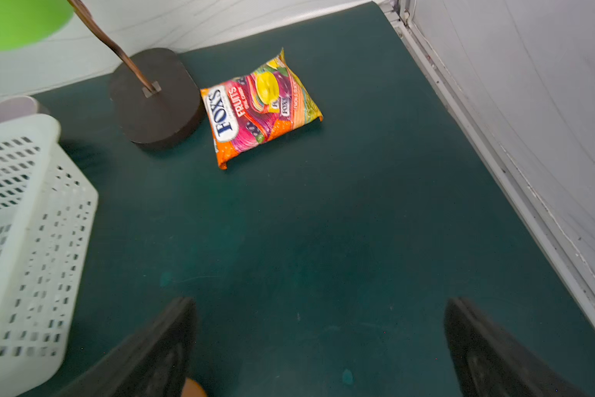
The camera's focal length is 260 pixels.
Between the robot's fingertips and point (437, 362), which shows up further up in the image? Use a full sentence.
The robot's fingertips are further up in the image.
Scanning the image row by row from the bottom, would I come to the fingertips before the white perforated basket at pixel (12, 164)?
Yes.
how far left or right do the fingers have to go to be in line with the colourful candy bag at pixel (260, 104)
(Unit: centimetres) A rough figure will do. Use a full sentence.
Measured sideways from the fingers, the position of the colourful candy bag at pixel (260, 104) is 8 centimetres left.
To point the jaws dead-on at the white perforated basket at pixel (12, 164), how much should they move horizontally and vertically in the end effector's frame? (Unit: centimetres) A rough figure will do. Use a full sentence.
To line the gripper up with the white perforated basket at pixel (12, 164) in its own frame, it should move 37 centimetres left and 5 centimetres down.
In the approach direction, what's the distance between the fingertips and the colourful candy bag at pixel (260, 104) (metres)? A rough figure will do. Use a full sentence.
The forward distance from the fingertips along the gripper's pointing direction to the colourful candy bag at pixel (260, 104) is 0.30 metres.
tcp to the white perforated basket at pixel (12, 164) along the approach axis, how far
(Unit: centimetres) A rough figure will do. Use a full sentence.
Along the gripper's pointing direction, the white perforated basket at pixel (12, 164) lies ahead of the fingertips by 22 centimetres.
